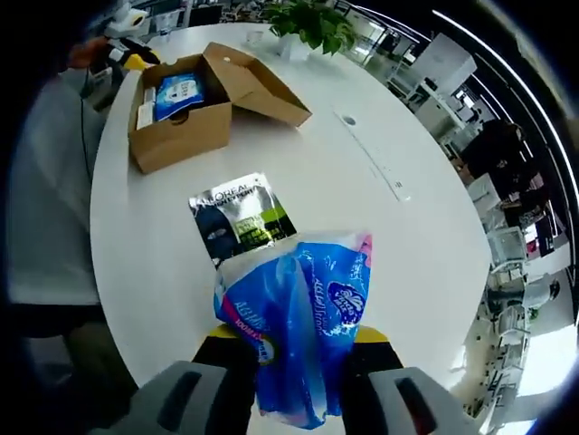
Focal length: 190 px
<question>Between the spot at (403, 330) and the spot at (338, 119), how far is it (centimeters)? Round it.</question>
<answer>Approximately 50 centimeters.</answer>
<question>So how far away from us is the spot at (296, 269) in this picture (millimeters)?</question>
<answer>Approximately 78 millimeters.</answer>
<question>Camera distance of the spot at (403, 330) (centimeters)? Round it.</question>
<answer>Approximately 27 centimeters.</answer>
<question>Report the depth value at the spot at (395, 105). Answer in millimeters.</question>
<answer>Approximately 651 millimeters.</answer>
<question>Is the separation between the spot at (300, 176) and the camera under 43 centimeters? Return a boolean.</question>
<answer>True</answer>
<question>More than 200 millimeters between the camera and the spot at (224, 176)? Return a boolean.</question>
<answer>True</answer>
